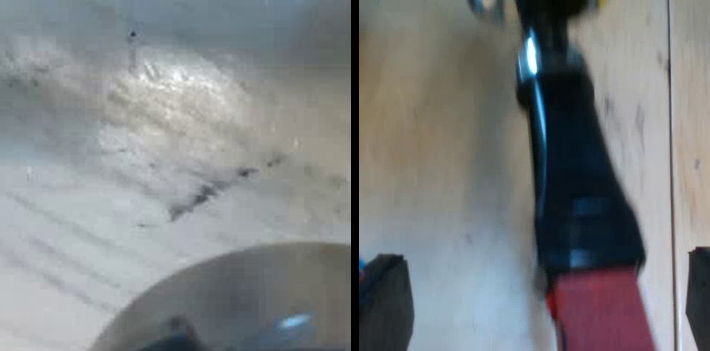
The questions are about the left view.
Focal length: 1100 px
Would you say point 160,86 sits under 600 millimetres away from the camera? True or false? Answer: True.
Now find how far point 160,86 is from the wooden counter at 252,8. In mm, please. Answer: Roughly 28 millimetres.
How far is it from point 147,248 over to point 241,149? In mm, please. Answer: Looks like 35 millimetres.
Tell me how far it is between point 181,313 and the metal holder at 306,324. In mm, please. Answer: The distance is about 13 millimetres.
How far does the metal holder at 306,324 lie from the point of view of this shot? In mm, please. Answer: The metal holder at 306,324 sits about 100 millimetres away.
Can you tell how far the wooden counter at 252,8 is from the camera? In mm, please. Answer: Maybe 248 millimetres.
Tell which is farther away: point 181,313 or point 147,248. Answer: Point 147,248 lies farther out.
